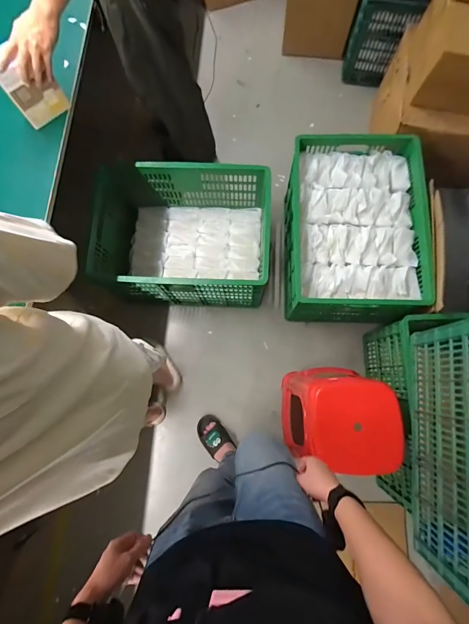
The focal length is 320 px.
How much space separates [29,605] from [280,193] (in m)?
1.948

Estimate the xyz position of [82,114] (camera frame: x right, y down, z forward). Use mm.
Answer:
(-461, -600, 984)

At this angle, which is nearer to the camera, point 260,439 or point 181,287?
point 260,439

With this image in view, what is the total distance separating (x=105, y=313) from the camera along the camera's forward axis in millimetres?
1409

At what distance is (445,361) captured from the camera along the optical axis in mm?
881

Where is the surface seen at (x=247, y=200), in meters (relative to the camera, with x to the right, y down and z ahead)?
(0.059, -0.489, 1.415)

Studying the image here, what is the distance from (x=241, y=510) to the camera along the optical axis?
66.6 centimetres

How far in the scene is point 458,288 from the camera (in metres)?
1.487

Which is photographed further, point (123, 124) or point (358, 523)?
point (123, 124)

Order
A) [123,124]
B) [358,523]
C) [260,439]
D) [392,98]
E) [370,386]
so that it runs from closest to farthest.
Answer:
[358,523] < [260,439] < [370,386] < [123,124] < [392,98]

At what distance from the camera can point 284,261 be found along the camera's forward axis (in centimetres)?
152.6

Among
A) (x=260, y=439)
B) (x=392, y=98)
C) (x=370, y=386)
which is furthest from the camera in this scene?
(x=392, y=98)

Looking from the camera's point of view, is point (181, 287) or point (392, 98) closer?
point (181, 287)

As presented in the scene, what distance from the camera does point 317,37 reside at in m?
1.644

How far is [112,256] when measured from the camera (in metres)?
1.337

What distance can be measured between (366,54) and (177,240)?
1263 mm

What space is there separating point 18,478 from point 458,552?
36.79 inches

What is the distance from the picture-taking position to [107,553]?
58.8 cm

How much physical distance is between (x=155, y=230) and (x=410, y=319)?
1.084m

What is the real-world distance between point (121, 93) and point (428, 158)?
4.093 ft

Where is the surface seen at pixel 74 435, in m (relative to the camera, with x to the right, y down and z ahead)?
(-0.243, 0.188, 0.494)

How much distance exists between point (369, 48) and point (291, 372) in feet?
5.046

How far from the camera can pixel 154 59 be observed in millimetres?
1046
